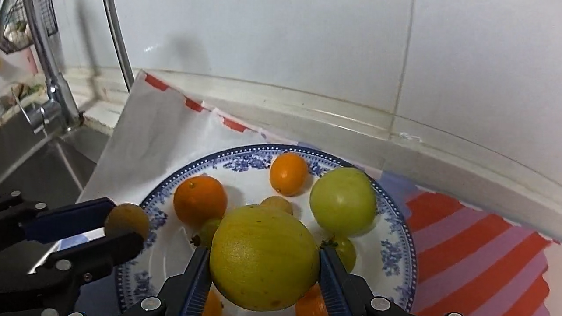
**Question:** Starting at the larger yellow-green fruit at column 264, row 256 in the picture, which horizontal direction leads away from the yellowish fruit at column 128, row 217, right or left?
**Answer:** right

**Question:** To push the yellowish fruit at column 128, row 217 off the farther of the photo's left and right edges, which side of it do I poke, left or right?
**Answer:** left

